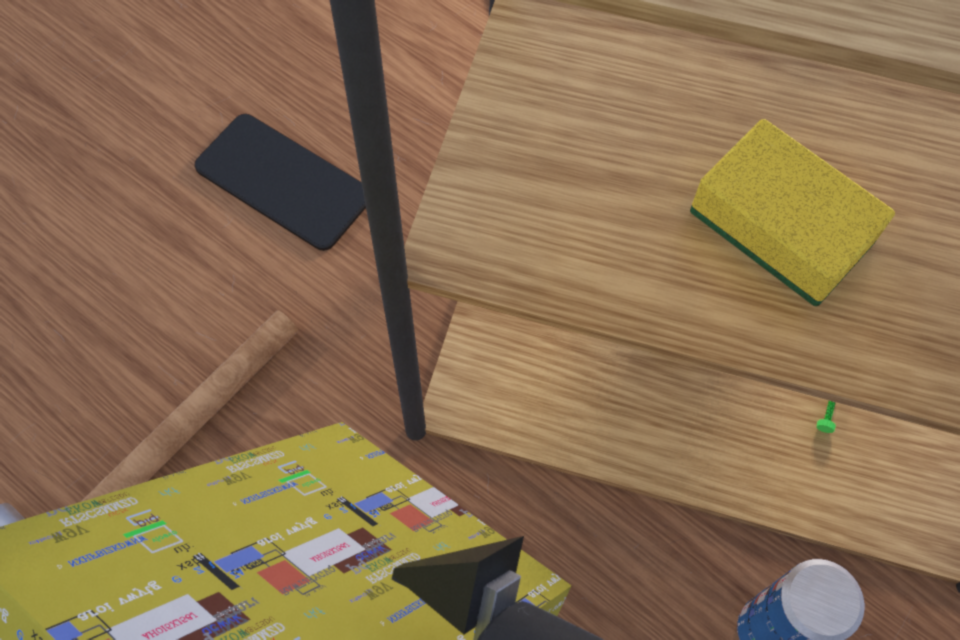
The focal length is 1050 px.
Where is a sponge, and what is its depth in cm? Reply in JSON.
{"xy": [790, 211], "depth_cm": 59.2}
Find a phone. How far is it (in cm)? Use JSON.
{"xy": [283, 181], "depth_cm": 95.3}
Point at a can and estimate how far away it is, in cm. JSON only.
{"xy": [805, 605], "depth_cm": 67.5}
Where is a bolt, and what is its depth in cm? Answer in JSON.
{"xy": [827, 422], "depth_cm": 84.4}
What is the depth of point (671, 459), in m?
0.84
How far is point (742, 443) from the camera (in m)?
0.85
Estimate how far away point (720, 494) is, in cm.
83.3
